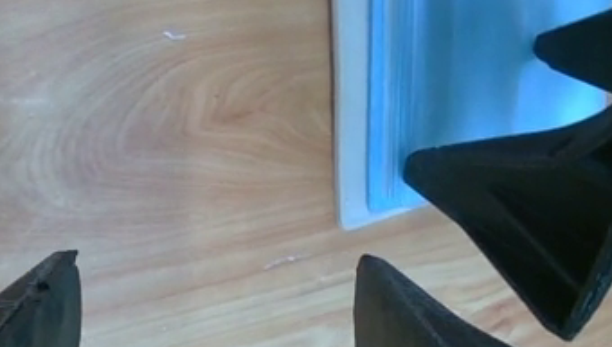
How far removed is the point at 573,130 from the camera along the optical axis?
0.223m

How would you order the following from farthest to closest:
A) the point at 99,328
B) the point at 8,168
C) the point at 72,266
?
the point at 99,328, the point at 8,168, the point at 72,266

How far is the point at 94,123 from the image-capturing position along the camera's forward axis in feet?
0.717

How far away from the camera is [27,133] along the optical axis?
0.677 ft

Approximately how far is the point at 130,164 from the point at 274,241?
63mm

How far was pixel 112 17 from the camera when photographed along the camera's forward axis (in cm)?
21.7

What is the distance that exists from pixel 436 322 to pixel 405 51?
17.9 cm

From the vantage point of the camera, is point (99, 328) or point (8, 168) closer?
point (8, 168)

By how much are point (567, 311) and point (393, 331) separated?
0.145 meters

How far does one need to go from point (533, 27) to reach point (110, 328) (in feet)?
0.674

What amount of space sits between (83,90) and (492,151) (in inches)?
4.88

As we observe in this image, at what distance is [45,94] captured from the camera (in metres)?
0.208

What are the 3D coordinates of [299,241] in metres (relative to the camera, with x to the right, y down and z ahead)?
(-0.003, 0.024, 0.275)

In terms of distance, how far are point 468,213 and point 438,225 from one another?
0.171 ft

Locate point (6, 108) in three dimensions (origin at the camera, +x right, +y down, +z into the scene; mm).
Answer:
(-81, -17, 201)

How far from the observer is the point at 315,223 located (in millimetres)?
279

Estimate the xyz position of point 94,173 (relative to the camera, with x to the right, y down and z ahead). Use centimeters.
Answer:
(-6.2, 0.0, 22.1)

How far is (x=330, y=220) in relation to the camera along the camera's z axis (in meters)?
0.283

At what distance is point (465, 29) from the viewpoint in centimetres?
29.4

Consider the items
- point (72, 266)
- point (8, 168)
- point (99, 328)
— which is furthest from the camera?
point (99, 328)

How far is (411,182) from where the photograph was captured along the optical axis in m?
0.279
